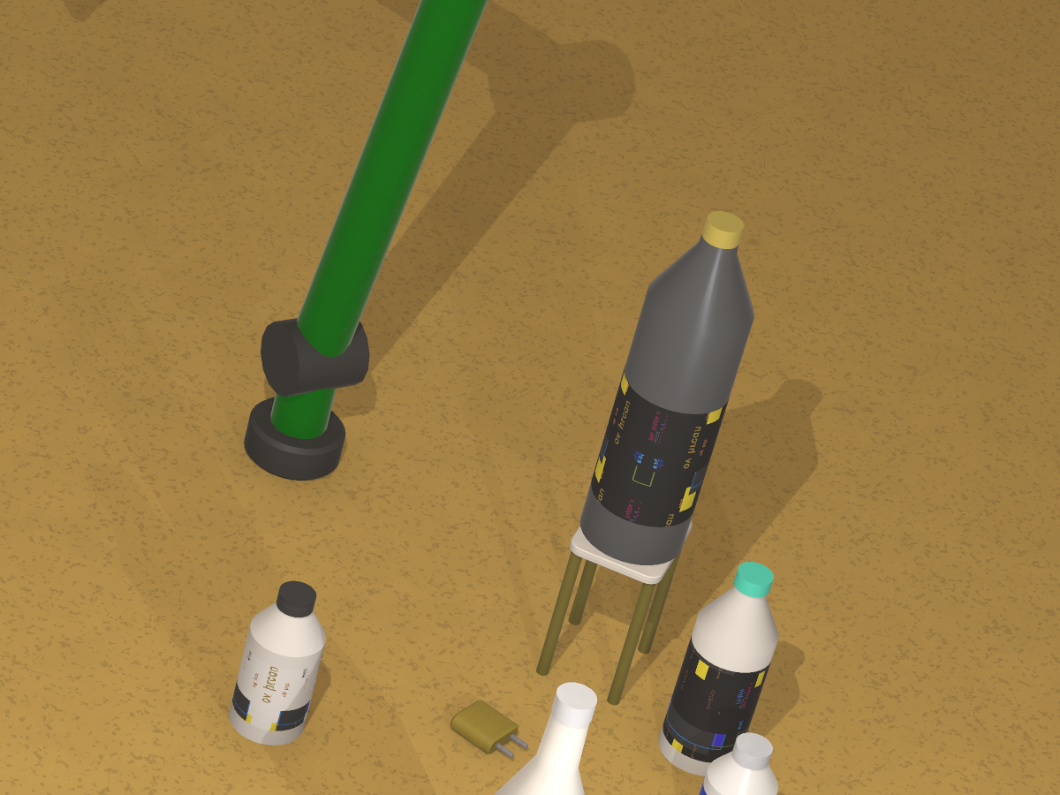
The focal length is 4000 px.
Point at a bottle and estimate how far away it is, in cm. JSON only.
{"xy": [279, 668], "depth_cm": 316.6}
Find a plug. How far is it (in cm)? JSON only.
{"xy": [486, 728], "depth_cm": 326.5}
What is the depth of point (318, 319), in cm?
342.6
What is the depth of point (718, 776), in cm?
316.3
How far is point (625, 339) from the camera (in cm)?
381.9
